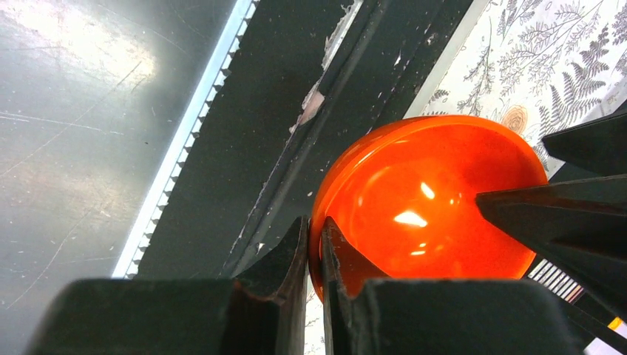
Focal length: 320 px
The estimated depth of point [282, 82] from the camera is 21 centimeters.
Seen from the camera, point [586, 24] lies at a depth of 31 centimeters.
From the lens, point [83, 123] is about 18 centimeters away.
